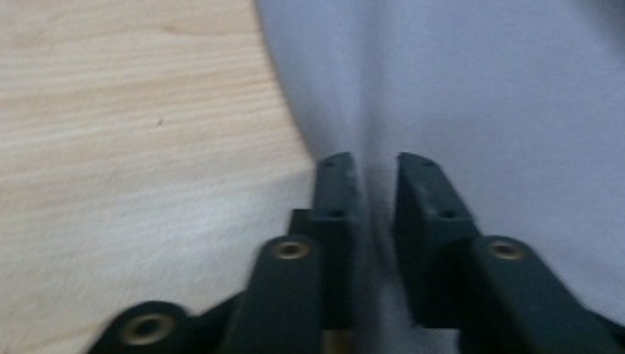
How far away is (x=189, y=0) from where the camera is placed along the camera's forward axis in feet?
0.503

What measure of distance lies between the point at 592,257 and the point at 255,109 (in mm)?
103

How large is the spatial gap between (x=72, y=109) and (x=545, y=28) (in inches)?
6.50

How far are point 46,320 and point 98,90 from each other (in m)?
0.071

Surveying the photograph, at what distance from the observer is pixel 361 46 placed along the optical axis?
0.433ft

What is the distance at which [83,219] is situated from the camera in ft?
0.374

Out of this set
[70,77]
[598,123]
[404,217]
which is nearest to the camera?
[404,217]

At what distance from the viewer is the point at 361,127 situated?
112 millimetres

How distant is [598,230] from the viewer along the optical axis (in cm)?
9.5

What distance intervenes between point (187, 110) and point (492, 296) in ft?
0.347

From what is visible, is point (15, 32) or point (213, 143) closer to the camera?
point (213, 143)

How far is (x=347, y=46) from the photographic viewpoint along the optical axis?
0.132 m

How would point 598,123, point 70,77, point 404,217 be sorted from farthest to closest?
point 70,77 > point 598,123 > point 404,217

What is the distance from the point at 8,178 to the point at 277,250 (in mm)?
96

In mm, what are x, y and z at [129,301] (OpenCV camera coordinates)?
(-46, 32, 104)

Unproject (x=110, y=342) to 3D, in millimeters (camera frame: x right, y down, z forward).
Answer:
(-28, 23, 57)

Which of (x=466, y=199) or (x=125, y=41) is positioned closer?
(x=466, y=199)

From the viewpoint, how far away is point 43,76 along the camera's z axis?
0.450 feet

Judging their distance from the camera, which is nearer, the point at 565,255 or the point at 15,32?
the point at 565,255

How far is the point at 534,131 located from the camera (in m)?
0.113

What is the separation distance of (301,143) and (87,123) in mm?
68

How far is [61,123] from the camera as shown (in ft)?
0.422

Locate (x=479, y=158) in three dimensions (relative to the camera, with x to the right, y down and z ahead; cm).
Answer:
(4.6, -0.5, 10.6)
